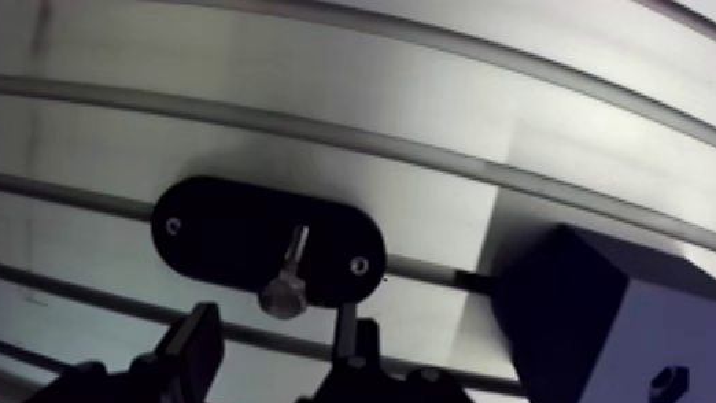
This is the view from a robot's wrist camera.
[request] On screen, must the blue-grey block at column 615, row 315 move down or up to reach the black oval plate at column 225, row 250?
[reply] up
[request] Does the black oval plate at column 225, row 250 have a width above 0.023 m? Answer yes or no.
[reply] yes
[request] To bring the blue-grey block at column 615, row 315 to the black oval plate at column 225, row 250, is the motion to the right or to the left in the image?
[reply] left
